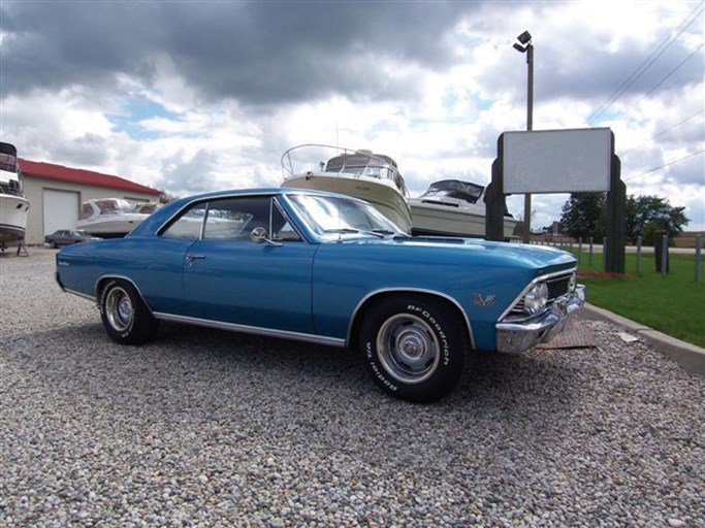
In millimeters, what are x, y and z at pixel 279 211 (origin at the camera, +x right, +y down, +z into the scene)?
(-584, -415, 3910)

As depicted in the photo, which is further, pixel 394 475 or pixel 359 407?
pixel 359 407

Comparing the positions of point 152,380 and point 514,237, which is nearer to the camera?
point 152,380

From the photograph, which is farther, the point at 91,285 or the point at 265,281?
the point at 91,285

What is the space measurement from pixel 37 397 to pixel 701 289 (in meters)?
9.42

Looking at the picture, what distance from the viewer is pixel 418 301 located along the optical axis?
3150mm

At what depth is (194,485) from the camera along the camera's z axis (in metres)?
2.28

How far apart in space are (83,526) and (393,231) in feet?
10.5

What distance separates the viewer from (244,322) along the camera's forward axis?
12.8 feet

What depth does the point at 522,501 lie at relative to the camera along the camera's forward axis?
2.17 meters

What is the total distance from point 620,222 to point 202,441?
10.4m

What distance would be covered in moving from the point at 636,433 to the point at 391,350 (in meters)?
1.51

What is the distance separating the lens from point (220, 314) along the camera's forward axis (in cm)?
403

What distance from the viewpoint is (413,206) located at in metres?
14.9

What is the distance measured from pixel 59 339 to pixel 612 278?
9.69 m

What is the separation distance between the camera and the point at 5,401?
329 cm

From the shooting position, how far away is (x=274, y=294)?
3.68 meters

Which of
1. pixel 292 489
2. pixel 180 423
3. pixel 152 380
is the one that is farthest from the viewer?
pixel 152 380

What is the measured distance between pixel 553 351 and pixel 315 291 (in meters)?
2.41

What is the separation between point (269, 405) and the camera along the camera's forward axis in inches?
126

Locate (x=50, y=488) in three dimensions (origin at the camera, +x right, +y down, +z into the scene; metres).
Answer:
(-1.38, 1.02, 2.24)

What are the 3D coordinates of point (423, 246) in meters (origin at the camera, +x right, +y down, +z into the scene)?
(0.48, -0.11, 3.30)

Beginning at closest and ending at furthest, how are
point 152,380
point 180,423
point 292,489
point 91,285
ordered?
point 292,489
point 180,423
point 152,380
point 91,285
